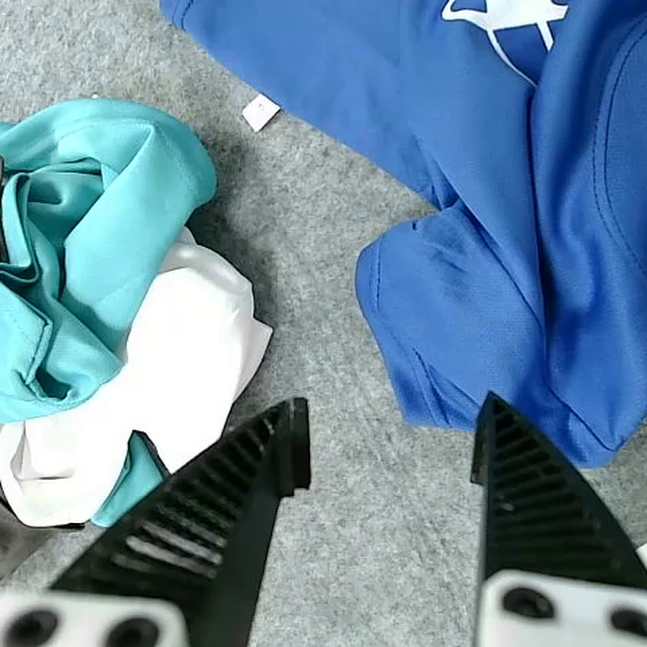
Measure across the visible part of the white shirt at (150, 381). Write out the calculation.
Real size ≈ 18.5 cm
Edge pixels: (21, 507), (251, 285)
Size in the image = √((251 - 21)² + (507 - 285)²) = 320 px
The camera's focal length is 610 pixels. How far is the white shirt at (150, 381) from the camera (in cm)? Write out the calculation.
Depth = focal length · real size / size in the image = 610 · 18.5 / 320 = 35.3 cm
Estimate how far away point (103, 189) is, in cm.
32.1
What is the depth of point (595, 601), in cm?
7.6
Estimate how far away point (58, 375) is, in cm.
33.5
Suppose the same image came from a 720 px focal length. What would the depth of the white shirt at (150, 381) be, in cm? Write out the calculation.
Depth = focal length · real size / size in the image = 720 · 18.5 / 320 = 41.6 cm
